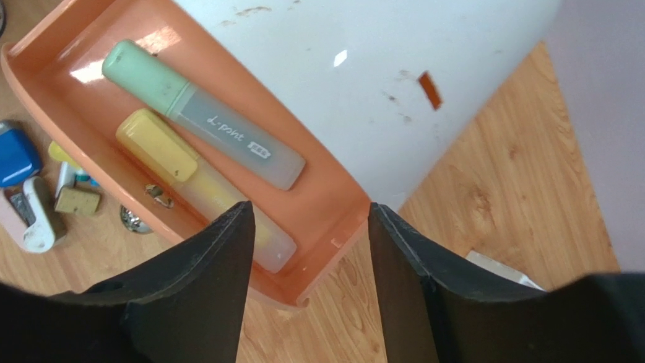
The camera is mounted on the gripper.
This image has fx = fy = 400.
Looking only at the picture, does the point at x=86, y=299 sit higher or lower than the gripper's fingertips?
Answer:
Lower
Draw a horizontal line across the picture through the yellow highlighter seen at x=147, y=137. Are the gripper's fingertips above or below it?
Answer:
Below
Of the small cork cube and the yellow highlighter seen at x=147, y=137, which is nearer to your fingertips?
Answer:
The yellow highlighter
